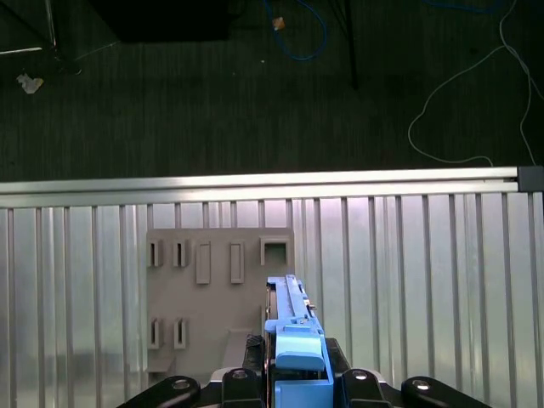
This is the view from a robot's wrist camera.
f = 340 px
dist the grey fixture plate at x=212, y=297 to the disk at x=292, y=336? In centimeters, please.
35.8 centimeters
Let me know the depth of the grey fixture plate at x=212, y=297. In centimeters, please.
46.7 centimeters
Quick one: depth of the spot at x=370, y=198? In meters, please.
0.488 meters
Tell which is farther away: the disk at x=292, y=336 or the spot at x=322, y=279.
The spot at x=322, y=279
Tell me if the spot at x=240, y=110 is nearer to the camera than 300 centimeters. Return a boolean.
True
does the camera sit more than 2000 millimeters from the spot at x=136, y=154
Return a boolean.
False
